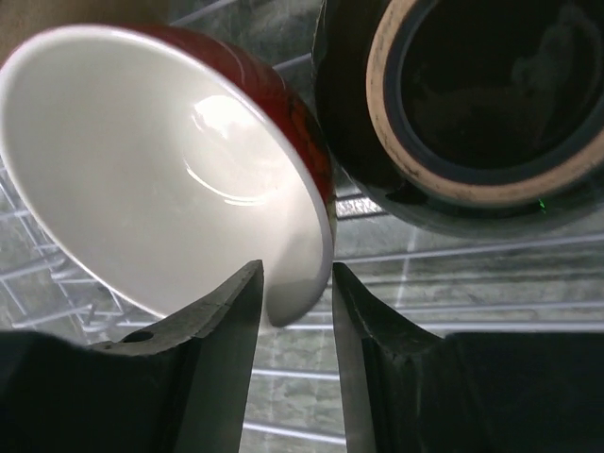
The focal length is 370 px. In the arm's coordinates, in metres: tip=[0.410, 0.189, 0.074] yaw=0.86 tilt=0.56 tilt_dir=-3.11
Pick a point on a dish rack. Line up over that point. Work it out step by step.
Dish rack: at (538, 283)
Where the gripper would land: (296, 270)
Offset right in the picture ≈ 0.098 m
Offset up in the picture ≈ -0.020 m
Picture right, in the arm's axes = (cos(yaw), sin(yaw)) = (cos(0.86), sin(0.86)) = (0.652, 0.758)
Picture up, in the arm's axes = (-sin(yaw), cos(yaw)) = (-0.758, 0.652)
Move = offset right * picture right + offset up * picture up = 0.098 * (0.652, 0.758) + (-0.020) * (-0.758, 0.652) = (0.079, 0.061) m
Goal = tip + move = (0.410, 0.189) + (0.079, 0.061) = (0.489, 0.250) m
Distance to move = sqrt(0.079^2 + 0.061^2) = 0.100 m
Lined up already (within 0.02 m)? 0.100 >= 0.02, so no
